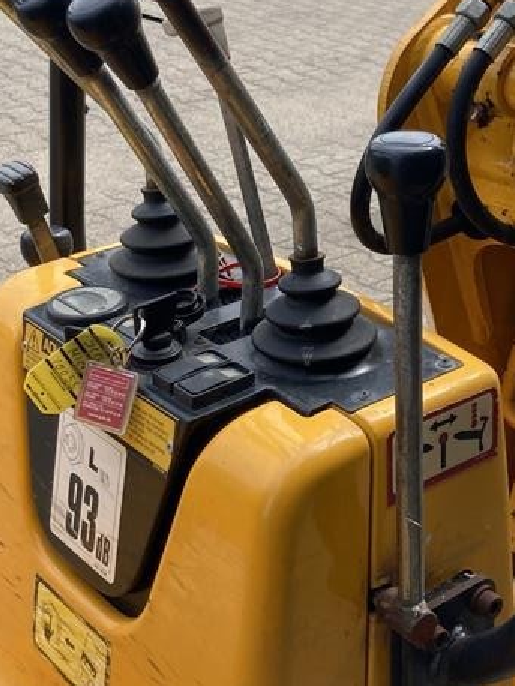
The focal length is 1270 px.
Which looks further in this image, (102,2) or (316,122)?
(316,122)

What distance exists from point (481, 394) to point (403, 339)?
0.23 m

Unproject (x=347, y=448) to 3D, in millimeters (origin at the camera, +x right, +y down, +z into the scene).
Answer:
(78, 90, 1109)

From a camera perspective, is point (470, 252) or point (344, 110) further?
point (344, 110)

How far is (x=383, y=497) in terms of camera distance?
115 centimetres

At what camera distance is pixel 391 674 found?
1234 millimetres

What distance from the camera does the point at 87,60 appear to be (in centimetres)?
117

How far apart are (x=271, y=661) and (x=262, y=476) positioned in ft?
0.54

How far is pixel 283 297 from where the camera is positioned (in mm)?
1215

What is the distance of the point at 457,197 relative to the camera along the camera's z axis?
135cm

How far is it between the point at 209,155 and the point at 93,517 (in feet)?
12.4

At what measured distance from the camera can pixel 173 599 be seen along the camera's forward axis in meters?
1.21

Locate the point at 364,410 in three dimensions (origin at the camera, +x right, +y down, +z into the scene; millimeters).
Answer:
(96, 60, 1146)

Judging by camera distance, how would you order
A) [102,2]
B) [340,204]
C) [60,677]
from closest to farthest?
1. [102,2]
2. [60,677]
3. [340,204]

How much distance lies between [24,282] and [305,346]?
40cm

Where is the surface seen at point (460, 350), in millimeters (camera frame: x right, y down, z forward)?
(203, 7, 1266)

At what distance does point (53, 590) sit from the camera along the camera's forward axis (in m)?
1.40

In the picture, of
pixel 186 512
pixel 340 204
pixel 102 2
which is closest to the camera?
pixel 102 2

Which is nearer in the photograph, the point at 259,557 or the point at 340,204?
the point at 259,557

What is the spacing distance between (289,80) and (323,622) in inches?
196

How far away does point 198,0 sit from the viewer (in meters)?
7.32

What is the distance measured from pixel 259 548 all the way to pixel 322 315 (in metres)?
0.24

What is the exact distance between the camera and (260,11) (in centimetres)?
714
